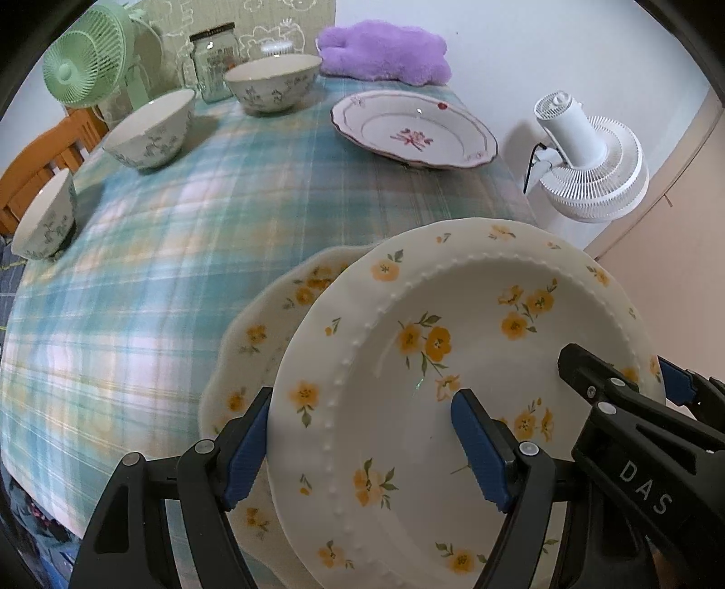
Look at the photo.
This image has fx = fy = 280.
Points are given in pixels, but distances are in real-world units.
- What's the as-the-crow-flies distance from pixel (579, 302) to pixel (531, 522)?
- Approximately 11.9cm.
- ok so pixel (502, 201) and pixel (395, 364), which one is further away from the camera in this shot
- Pixel (502, 201).
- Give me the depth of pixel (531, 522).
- Approximately 4.3cm.
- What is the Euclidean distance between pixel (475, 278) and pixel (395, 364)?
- Approximately 5.5cm.
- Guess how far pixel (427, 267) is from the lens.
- Approximately 11.9cm.
